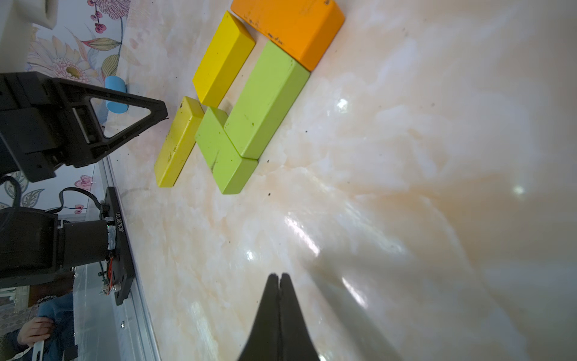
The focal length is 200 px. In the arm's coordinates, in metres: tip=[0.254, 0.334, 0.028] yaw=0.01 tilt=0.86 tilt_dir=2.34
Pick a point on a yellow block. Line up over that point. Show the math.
Yellow block: pixel (231, 45)
Spot straight below the gripper: (305, 278)
Gap right in the picture ≈ -0.048 m
Gap up in the picture ≈ 0.139 m
Picture right, in the arm's axes = (cos(yaw), sin(yaw)) = (cos(0.01), sin(0.01)) = (1.000, 0.010)
Picture up, in the arm's axes = (-sin(yaw), cos(yaw)) = (-0.010, 1.000)
Move = gap right × picture right + gap up × picture up = -0.048 × (1.000, 0.010) + 0.139 × (-0.010, 1.000) = (-0.049, 0.139) m
New position = tip + move = (0.254, 0.334) + (-0.049, 0.139) = (0.205, 0.473) m
Length of the move = √((-0.049)² + 0.139²) = 0.147 m
Lined up already (within 0.02 m)? 0.147 ≥ 0.02, so no
